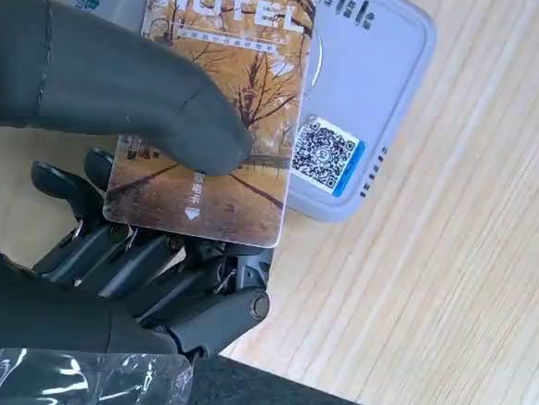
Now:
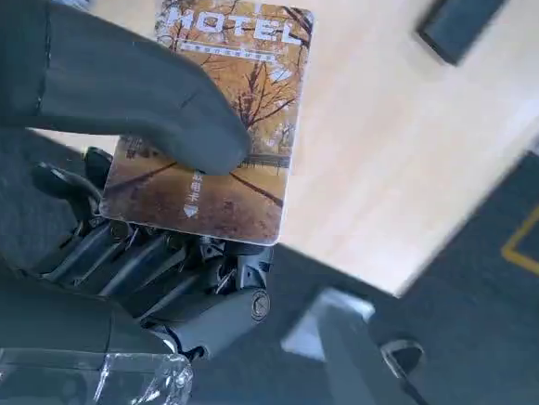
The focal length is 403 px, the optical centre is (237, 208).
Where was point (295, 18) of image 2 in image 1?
moved
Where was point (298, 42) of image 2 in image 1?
moved
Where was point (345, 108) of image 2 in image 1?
out of view
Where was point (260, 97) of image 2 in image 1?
moved
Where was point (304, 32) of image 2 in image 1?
moved
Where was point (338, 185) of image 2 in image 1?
out of view
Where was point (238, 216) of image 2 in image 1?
moved
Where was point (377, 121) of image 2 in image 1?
out of view
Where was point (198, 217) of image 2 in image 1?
moved
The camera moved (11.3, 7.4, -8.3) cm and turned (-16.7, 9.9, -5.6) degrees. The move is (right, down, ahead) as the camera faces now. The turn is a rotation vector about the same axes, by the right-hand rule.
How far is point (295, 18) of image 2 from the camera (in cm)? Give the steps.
Match in image 1: it moved, so can't triangulate
Depth by eye ~ 12.2 cm
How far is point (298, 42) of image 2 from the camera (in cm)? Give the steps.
Match in image 1: it moved, so can't triangulate
Depth by eye ~ 12.1 cm
